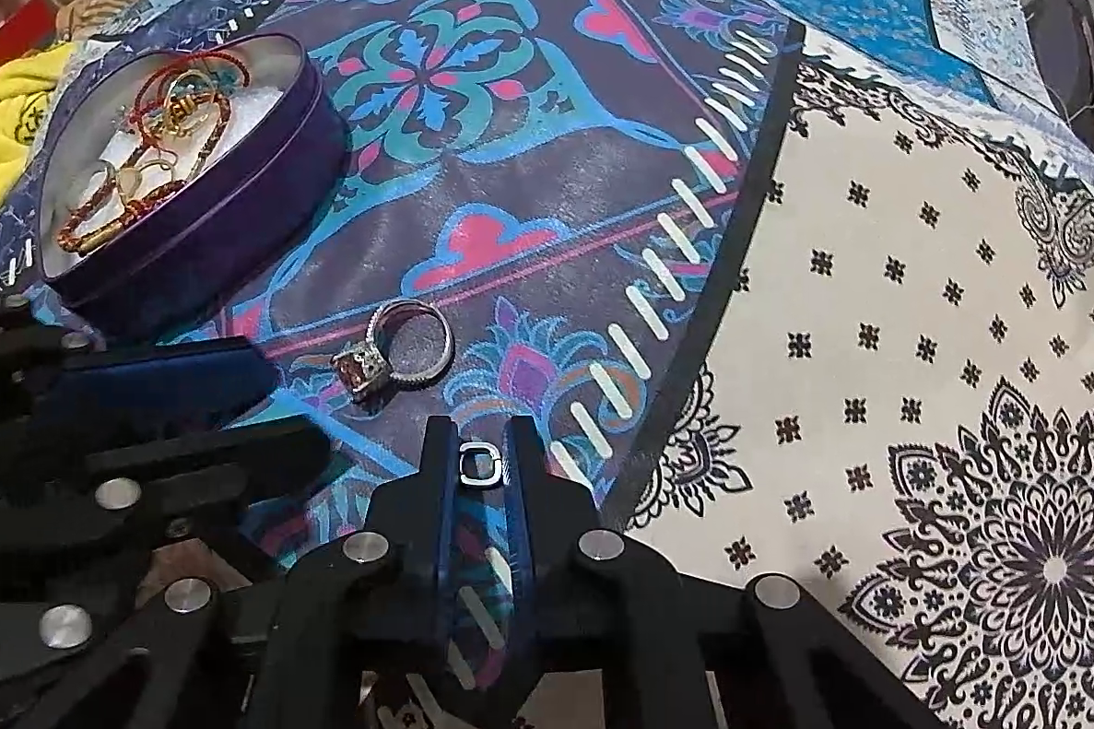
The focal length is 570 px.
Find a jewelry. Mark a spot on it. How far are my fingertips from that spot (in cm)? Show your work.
Where the fingertips would meet: at (474, 453), depth ≈ 12.9 cm
Jewelry: at (361, 367), depth ≈ 13.3 cm
Ahead = object depth − fingertip depth = 13.3 − 12.9 = 0.4 cm
Right of the fingertips ≈ -2.7 cm
Down from the fingertips ≈ -2.0 cm
Straight-line distance = √(ahead² + right² + down²) = √(0.4² + (-2.7)² + (-2.0)²) = 3.4 cm
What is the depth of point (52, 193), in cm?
14.5
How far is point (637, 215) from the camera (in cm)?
13.6
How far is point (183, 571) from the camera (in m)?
0.11
